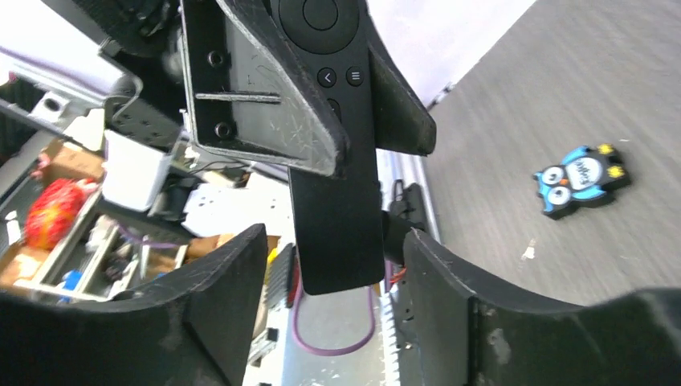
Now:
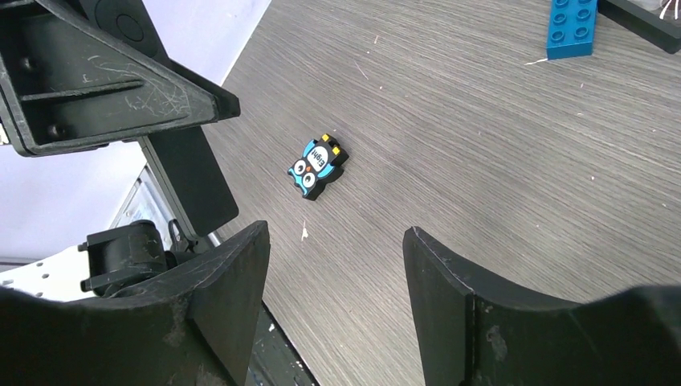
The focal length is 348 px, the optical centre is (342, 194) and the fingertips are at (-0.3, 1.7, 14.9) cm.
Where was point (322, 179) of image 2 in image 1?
[578, 201]
